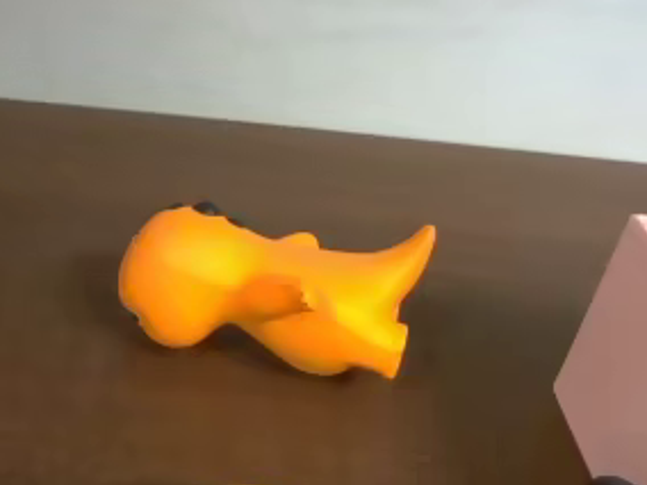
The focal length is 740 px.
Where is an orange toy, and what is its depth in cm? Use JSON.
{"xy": [310, 299], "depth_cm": 32.1}
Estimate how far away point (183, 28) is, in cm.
58.3
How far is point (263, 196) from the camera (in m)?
0.511
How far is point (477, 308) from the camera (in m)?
0.423
